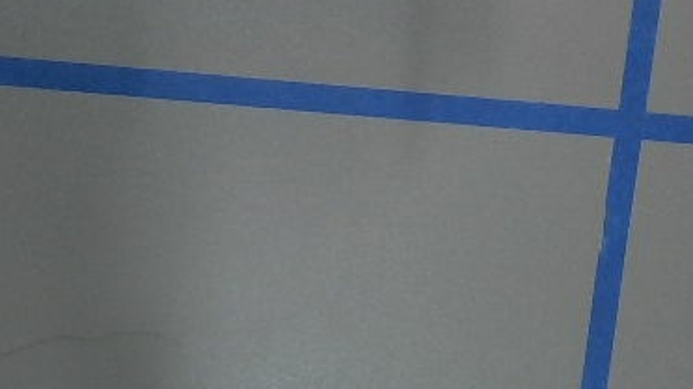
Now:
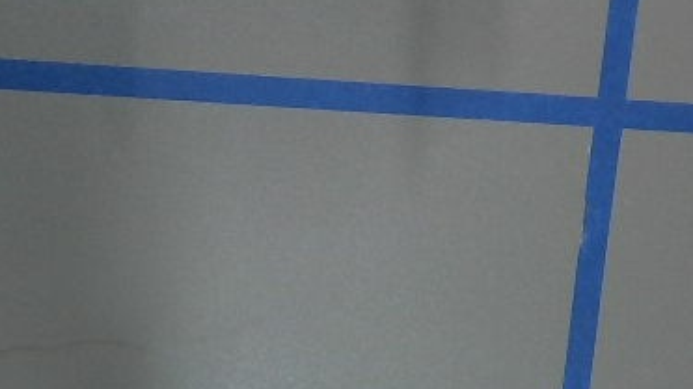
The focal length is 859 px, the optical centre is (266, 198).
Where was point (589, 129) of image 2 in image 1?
[609, 139]
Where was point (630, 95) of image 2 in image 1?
[650, 108]
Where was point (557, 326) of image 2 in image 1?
[577, 329]
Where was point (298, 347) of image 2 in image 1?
[328, 343]
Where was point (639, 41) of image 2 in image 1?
[659, 57]
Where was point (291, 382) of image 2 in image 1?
[320, 377]
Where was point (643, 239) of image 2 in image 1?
[660, 246]
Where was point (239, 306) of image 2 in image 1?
[272, 302]
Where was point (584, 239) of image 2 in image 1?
[603, 245]
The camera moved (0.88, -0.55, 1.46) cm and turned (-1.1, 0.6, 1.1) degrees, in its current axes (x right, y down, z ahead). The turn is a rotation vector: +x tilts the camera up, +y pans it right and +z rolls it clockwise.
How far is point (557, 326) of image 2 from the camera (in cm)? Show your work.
Same point in image 1: (577, 329)
Lens distortion: small
Without the rotation = (577, 329) rotated by (1.1, -0.6, -1.1) degrees = (568, 306)
Shift in y = 306 - 326 = -20 px
Pixels from centre = 306 - 198 = 108 px
Depth = (focal length · move down - pixels from centre · move ahead) / shift = (859 · (-0.55) - 108 · 1.46) / (-20) = (-472.45 - 157.68) / (-20) = -630.13 / (-20) = 31.5 cm
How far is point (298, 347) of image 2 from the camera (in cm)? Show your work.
Same point in image 1: (328, 343)
Lens distortion: small
Without the rotation = (328, 343) rotated by (1.1, -0.6, -1.1) degrees = (321, 325)
Shift in x = 321 - 298 = 23 px
Pixels from centre = 321 - 266 = 55 px
Depth = (focal length · move right - pixels from centre · move ahead) / shift = (859 · 0.88 - 55 · 1.46) / 23 = (755.92 - 80.3) / 23 = 675.62 / 23 = 29.4 cm
